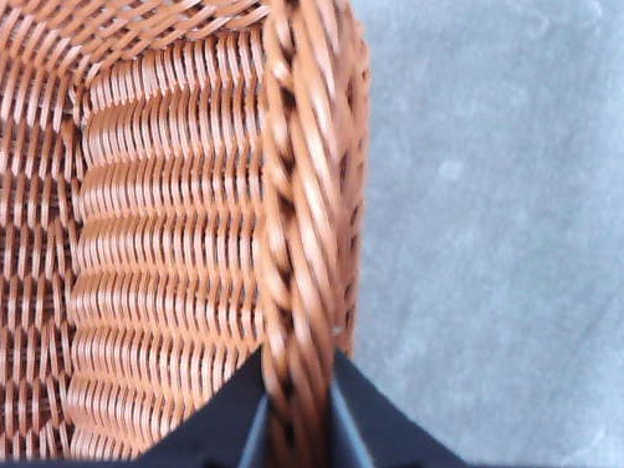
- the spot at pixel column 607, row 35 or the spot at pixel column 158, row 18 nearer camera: the spot at pixel column 158, row 18
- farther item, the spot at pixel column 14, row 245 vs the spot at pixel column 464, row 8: the spot at pixel column 464, row 8
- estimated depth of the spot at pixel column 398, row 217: 11 inches
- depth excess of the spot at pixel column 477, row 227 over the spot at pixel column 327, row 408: 6 inches
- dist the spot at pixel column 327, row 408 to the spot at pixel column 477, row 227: 7 inches
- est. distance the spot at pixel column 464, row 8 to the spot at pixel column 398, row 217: 4 inches
